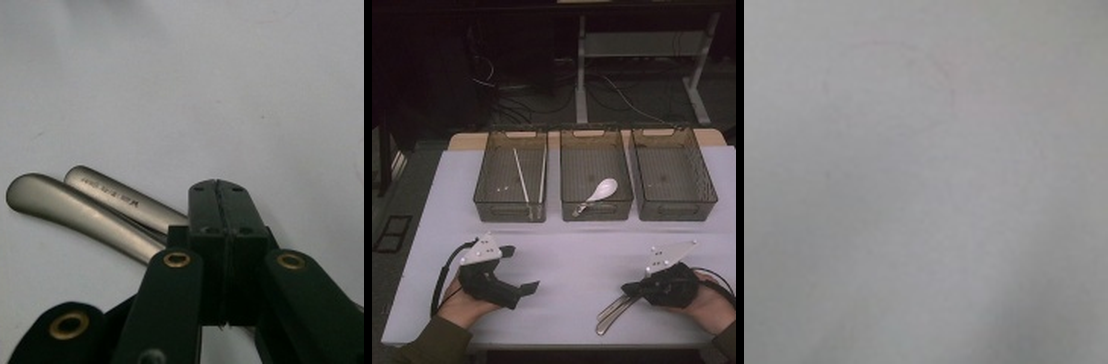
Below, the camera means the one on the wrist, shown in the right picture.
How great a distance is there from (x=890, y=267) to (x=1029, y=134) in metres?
0.06

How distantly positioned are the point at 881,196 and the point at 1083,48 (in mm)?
98

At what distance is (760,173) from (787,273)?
30 mm

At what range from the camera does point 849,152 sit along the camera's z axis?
17.6 centimetres

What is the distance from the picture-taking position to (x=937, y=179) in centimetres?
17.6

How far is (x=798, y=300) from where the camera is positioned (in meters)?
0.15

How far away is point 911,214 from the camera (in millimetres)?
168

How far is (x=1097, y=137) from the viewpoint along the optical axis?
0.648 ft

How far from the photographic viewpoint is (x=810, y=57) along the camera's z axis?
19.4 centimetres

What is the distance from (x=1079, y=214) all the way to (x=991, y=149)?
0.03 m

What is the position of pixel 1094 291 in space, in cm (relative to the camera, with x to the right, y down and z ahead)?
(4.2, 2.7, 16.5)

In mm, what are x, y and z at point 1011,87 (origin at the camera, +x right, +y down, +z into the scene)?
(27, -30, 203)

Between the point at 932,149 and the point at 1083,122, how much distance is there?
0.167ft

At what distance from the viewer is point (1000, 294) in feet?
0.52

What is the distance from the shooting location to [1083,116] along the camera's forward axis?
202mm

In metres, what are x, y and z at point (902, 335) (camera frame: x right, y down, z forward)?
(-0.006, 0.034, 0.148)

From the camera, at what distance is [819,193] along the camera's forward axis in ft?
0.54
